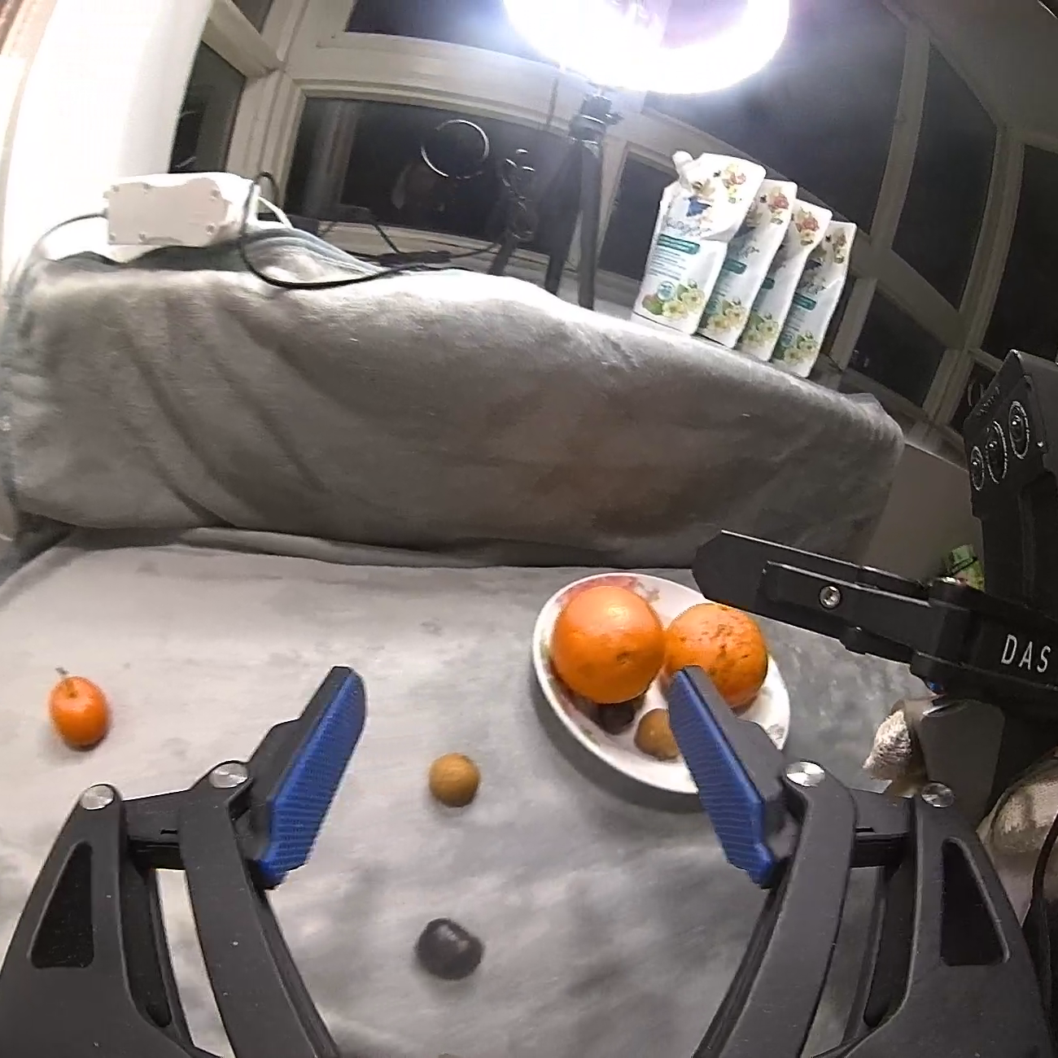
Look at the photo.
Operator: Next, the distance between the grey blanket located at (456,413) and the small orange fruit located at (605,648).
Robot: 16.8 centimeters
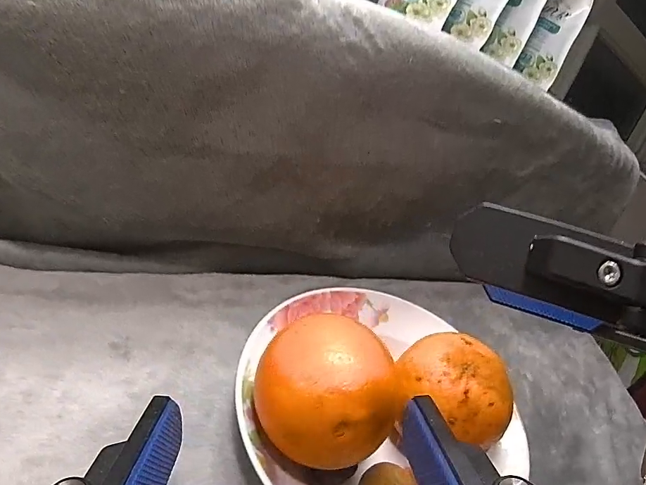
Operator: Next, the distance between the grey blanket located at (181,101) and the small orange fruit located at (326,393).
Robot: 15.6 centimeters
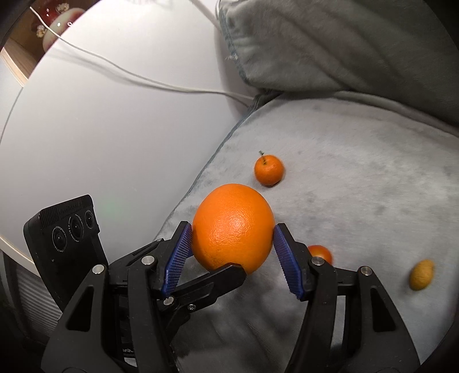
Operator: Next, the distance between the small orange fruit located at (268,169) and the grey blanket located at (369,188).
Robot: 11.7 centimeters
